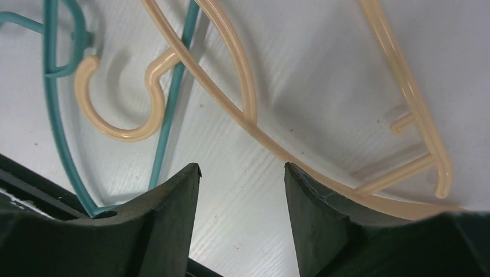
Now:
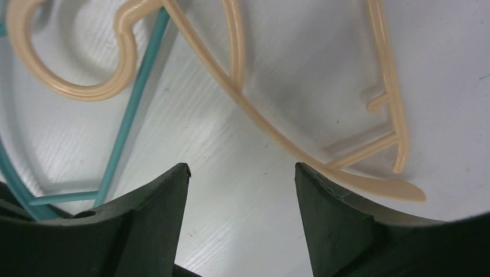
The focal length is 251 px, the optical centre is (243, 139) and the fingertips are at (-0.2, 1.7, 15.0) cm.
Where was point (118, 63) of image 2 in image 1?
[150, 110]
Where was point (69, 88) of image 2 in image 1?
[117, 133]
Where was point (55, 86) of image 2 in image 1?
[107, 132]
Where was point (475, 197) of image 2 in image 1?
out of view
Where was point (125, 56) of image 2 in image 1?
[155, 105]
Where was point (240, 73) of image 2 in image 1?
[253, 110]
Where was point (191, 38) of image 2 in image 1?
[204, 83]
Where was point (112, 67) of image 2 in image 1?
[147, 114]
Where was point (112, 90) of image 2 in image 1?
[148, 132]
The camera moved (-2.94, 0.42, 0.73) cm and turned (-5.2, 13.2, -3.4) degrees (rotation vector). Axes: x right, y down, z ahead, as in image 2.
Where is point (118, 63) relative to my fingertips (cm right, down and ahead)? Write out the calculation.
In image 1: (150, 110)
Lens distortion: small
Without the rotation = (150, 110) rotated by (5.2, -13.2, 3.4) degrees = (77, 73)
Parallax in x = 77 - 118 = -41 px
Pixels from centre = 77 - 243 = -166 px
Depth = (focal length * move right - pixels from centre * move ahead) / parallax = (251 * (-2.94) - (-166) * 0.73) / (-41) = (-737.94 - (-121.18)) / (-41) = -616.76 / (-41) = 15.0 cm
Right of the camera = (x - centre x) * depth / focal length = (118 - 243) * 15.0 / 251 = -7.5 cm
Down from the camera = (y - centre y) * depth / focal length = (63 - 139) * 15.0 / 251 = -4.5 cm
From the fingertips = (right, down, depth) - fingertips = (-7.5, -4.5, 15.0) - (-0.2, 1.7, 15.0) = (-7.3, -6.2, 0.0) cm
Would the fingertips close on that exact spot? no
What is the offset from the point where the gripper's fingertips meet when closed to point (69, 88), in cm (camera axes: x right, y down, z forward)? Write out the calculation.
In image 1: (117, 133)
Lens distortion: small
Without the rotation = (117, 133) rotated by (5.2, -13.2, 3.4) degrees = (33, 96)
Parallax in x = 33 - 69 = -36 px
Pixels from centre = 33 - 243 = -210 px
Depth = (focal length * move right - pixels from centre * move ahead) / parallax = (251 * (-2.94) - (-210) * 0.73) / (-36) = (-737.94 - (-153.3)) / (-36) = -584.64 / (-36) = 16.2 cm
Right of the camera ≈ -11.4 cm
Down from the camera ≈ -3.3 cm
From the fingertips = (right, down, depth) - fingertips = (-11.4, -3.3, 16.2) - (-0.2, 1.7, 15.0) = (-11.2, -5.0, 1.2) cm
Would the fingertips close on that exact spot? no
